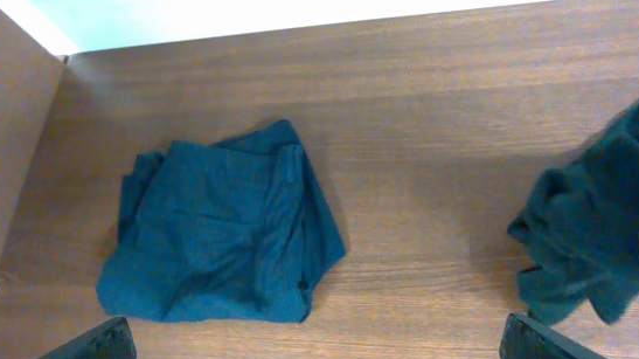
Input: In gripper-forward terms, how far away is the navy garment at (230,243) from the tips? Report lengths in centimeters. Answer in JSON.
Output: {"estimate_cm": 33.5}
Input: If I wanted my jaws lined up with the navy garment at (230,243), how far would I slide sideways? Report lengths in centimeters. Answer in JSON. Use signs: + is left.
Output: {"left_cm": 11.4}
